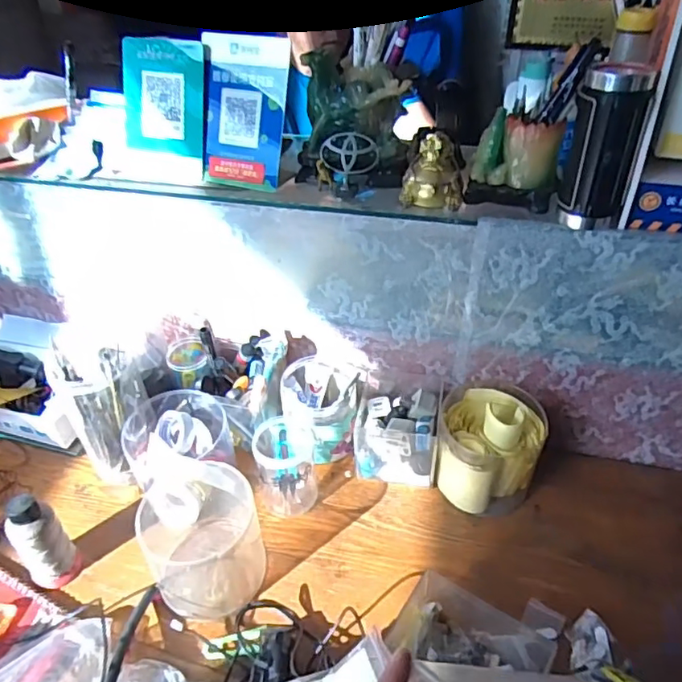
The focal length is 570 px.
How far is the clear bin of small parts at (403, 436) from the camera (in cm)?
77.4
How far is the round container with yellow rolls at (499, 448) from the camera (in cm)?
73.3
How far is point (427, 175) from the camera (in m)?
0.635
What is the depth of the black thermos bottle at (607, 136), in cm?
58.4
